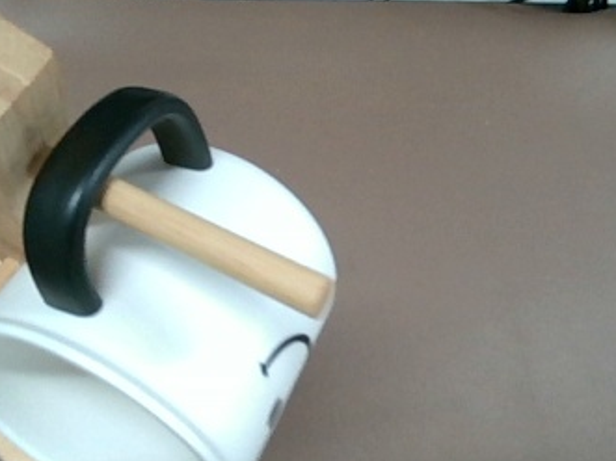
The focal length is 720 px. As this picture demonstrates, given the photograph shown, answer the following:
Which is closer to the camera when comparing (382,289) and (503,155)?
(382,289)

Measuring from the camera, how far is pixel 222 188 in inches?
8.18

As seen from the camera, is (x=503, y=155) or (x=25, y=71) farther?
(x=503, y=155)

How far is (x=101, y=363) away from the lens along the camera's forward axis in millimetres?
168

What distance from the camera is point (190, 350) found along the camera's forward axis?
0.589 ft

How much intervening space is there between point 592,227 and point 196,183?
44.3 centimetres

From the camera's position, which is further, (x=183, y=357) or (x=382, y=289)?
(x=382, y=289)

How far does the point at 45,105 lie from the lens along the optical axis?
0.161m

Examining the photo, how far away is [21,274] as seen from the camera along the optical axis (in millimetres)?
194

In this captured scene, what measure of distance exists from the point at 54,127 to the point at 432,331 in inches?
15.10

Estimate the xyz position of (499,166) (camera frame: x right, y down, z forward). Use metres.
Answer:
(0.149, -0.050, 0.569)

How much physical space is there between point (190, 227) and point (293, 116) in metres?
0.395

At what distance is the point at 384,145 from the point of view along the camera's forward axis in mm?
553

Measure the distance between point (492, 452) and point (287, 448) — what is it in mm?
142

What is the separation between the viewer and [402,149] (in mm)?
556

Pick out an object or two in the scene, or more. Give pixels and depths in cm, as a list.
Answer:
- cup (155, 370): 17.2 cm

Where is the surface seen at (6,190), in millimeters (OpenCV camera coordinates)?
(-74, -10, 173)

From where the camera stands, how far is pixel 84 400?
24.1 cm
